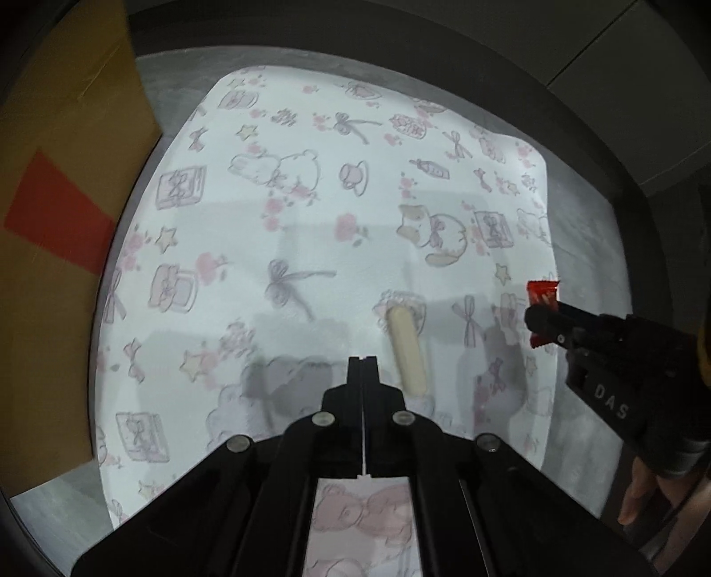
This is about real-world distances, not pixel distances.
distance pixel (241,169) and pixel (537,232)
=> Somewhere around 282 mm.
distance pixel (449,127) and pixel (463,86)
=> Somewhere around 135 mm.
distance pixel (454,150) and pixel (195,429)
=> Somewhere around 316 mm.
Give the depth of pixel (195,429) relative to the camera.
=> Around 136 mm.
